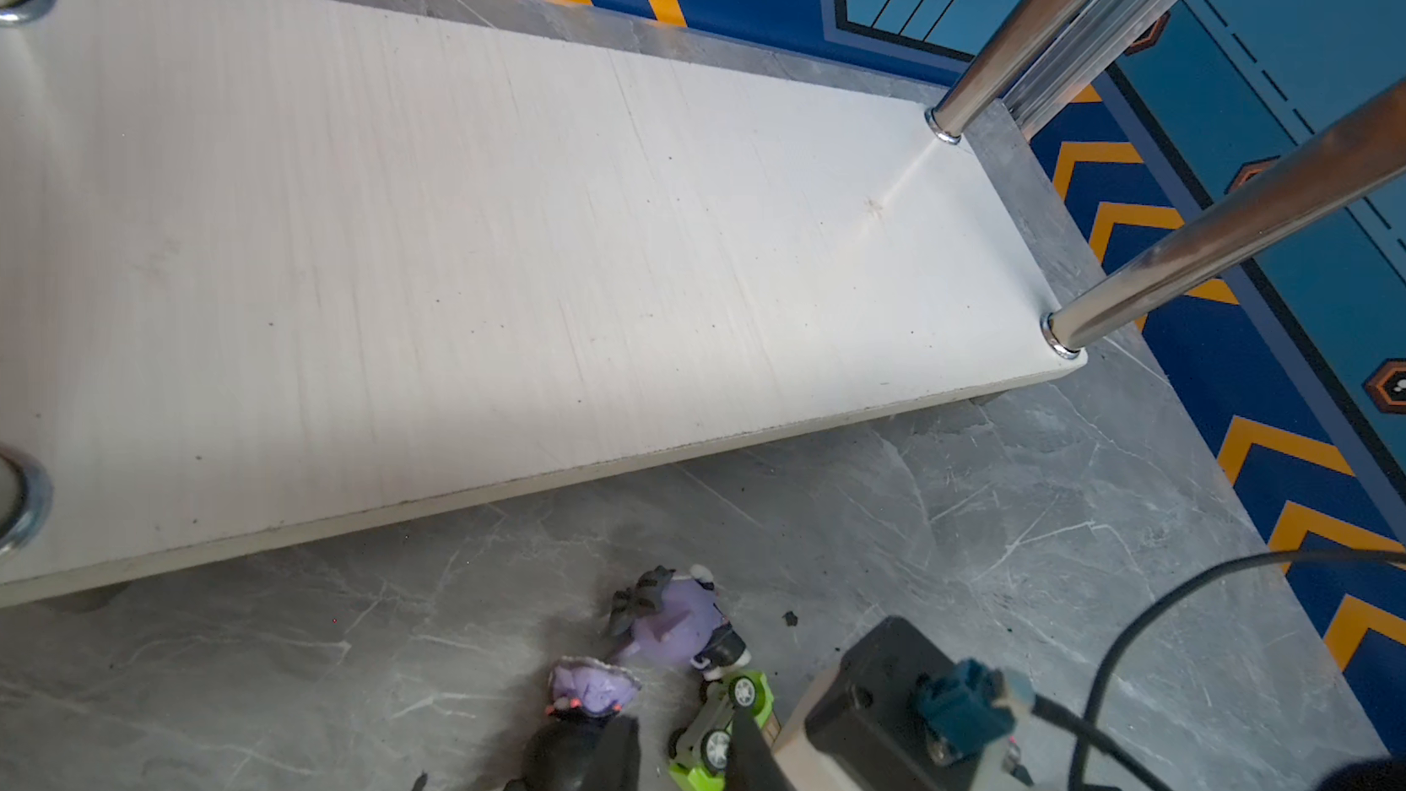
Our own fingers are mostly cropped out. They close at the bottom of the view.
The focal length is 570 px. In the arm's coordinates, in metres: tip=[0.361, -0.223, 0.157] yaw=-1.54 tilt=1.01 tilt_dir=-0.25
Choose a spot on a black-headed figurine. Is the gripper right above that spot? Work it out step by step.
Black-headed figurine: at (569, 750)
Spot straight below the gripper: (535, 749)
Error right in the image ~ 0.010 m
Error up in the image ~ 0.000 m
Image right, in the arm's axes = (cos(yaw), sin(yaw)) = (cos(-1.54), sin(-1.54)) = (0.031, -1.000)
Image up, in the arm's axes = (-sin(yaw), cos(yaw)) = (1.000, 0.031)
Move = error right * image right + error up * image up = 0.010 * (0.031, -1.000) + 0.000 * (1.000, 0.031) = (0.000, -0.010) m
Goal = tip + move = (0.361, -0.223) + (0.000, -0.010) = (0.361, -0.233) m
Distance to move = sqrt(0.000**2 + (-0.010)**2) = 0.010 m
Lined up (within 0.02 m)? 0.010 < 0.02, so yes
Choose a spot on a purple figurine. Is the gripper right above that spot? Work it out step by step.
Purple figurine: at (678, 620)
Spot straight below the gripper: (535, 749)
Error right in the image ~ 0.046 m
Error up in the image ~ 0.040 m
Image right, in the arm's axes = (cos(yaw), sin(yaw)) = (cos(-1.54), sin(-1.54)) = (0.031, -1.000)
Image up, in the arm's axes = (-sin(yaw), cos(yaw)) = (1.000, 0.031)
Move = error right * image right + error up * image up = 0.046 * (0.031, -1.000) + 0.040 * (1.000, 0.031) = (0.041, -0.045) m
Goal = tip + move = (0.361, -0.223) + (0.041, -0.045) = (0.402, -0.268) m
Distance to move = sqrt(0.041**2 + (-0.045)**2) = 0.061 m
Lined up (within 0.02 m)? 0.061 >= 0.02, so no
